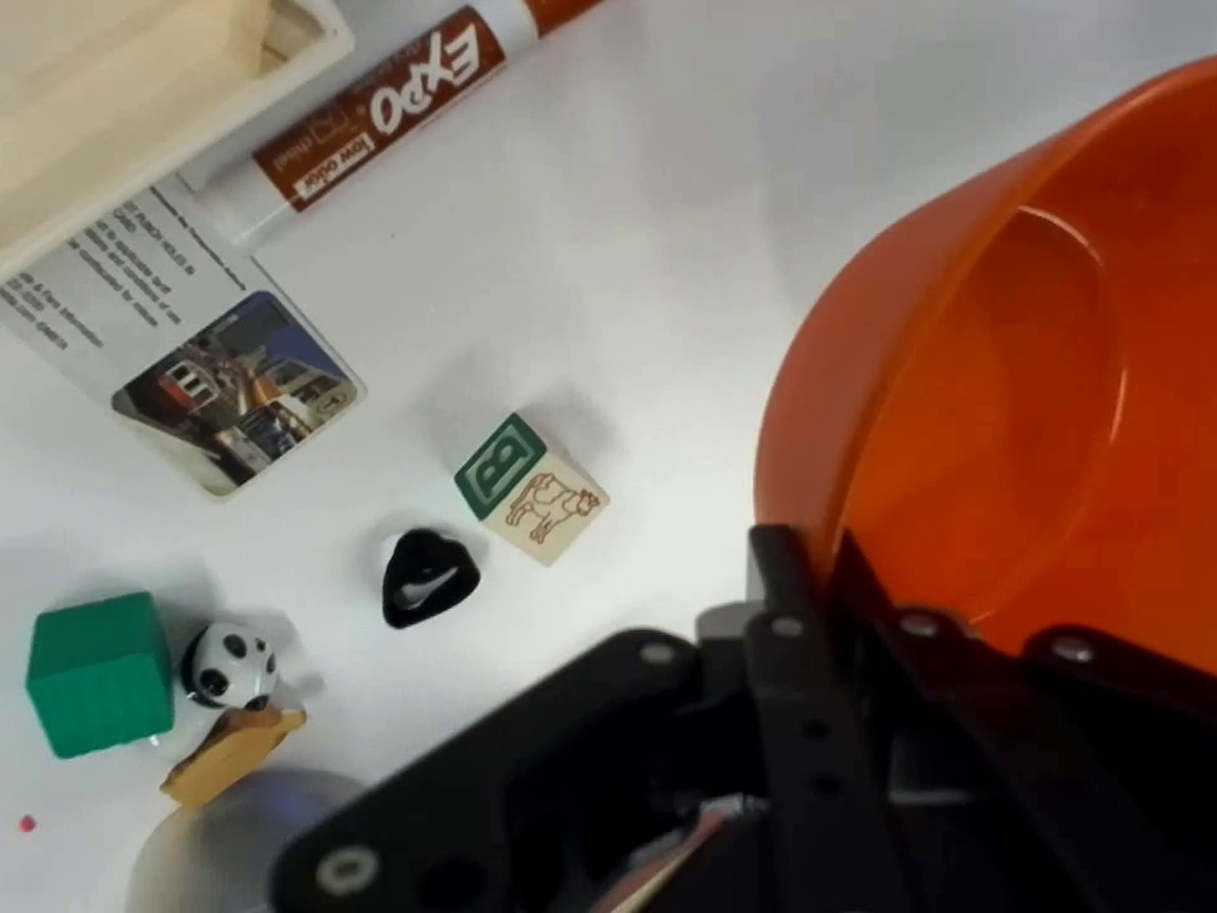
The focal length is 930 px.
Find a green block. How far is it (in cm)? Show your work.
Pixel: (99, 651)
Endpoints: (81, 605), (116, 745)
Size in pixels = √((116 − 81)² + (745 − 605)²) = 144 px
Real size ≈ 4.0 cm
Distance from the camera = focal length × real size ÷ size in pixels = 930 × 4.0 ÷ 144 = 25.8 cm
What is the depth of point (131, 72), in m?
0.21
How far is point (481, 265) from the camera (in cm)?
26.5
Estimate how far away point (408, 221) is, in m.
0.25
